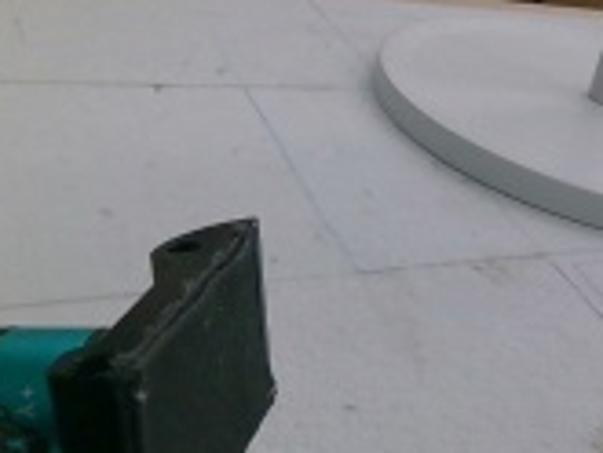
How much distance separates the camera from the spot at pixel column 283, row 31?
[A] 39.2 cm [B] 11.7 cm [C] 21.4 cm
[A]
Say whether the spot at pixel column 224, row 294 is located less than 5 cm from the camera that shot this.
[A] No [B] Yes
[A]
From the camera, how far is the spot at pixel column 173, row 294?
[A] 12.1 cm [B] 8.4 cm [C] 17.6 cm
[B]
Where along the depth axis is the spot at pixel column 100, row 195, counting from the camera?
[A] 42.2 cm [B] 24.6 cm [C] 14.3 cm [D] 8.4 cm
[B]
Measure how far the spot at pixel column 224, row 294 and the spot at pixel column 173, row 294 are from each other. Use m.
0.007 m
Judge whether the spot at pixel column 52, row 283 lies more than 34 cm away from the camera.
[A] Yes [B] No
[B]
